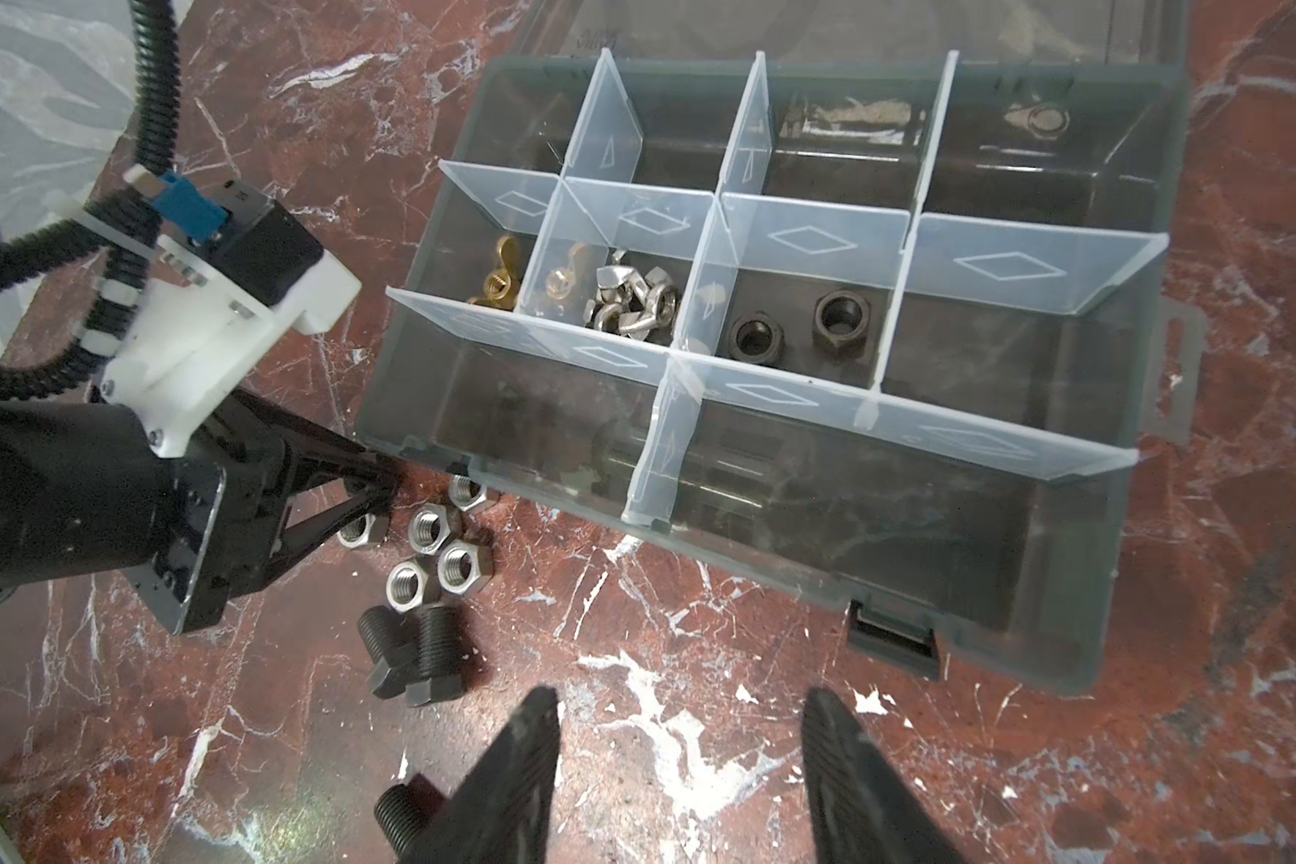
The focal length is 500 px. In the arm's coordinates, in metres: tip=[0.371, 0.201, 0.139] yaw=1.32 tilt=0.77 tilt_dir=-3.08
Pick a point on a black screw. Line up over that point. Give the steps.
Black screw: pixel (404, 810)
Going straight down, the gripper lands at: (755, 629)
Offset right in the picture ≈ -0.162 m
Offset up in the picture ≈ -0.076 m
Picture right, in the arm's axes = (cos(yaw), sin(yaw)) = (cos(1.32), sin(1.32)) = (0.248, 0.969)
Picture up, in the arm's axes = (-sin(yaw), cos(yaw)) = (-0.969, 0.248)
Move = offset right * picture right + offset up * picture up = -0.162 * (0.248, 0.969) + (-0.076) * (-0.969, 0.248) = (0.033, -0.176) m
Target = tip + move = (0.371, 0.201) + (0.033, -0.176) = (0.404, 0.025) m
Length of the move = sqrt(0.033^2 + (-0.176)^2) = 0.179 m
Lined up before moving (within 0.02 m)? 0.179 >= 0.02, so no
